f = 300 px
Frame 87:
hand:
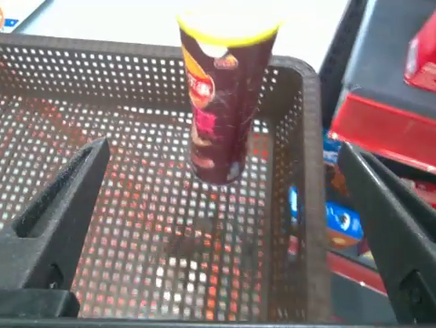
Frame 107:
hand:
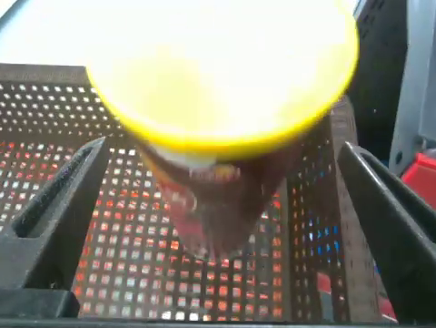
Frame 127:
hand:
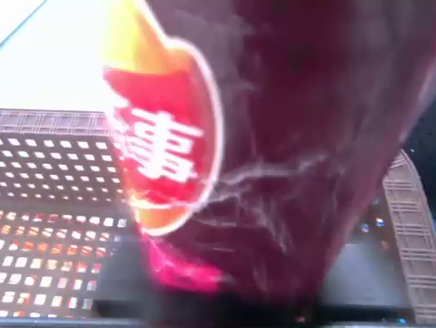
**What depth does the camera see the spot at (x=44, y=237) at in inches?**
That's 8.0 inches.

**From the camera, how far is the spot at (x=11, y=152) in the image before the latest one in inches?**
The camera is 11.6 inches from the spot at (x=11, y=152) in the image before the latest one.

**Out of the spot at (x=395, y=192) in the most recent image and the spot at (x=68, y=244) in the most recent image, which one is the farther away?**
The farther one is the spot at (x=68, y=244) in the most recent image.

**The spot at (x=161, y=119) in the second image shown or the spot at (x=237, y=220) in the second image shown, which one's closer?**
the spot at (x=161, y=119) in the second image shown

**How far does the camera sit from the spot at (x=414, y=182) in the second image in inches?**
Estimated at 6.4 inches.

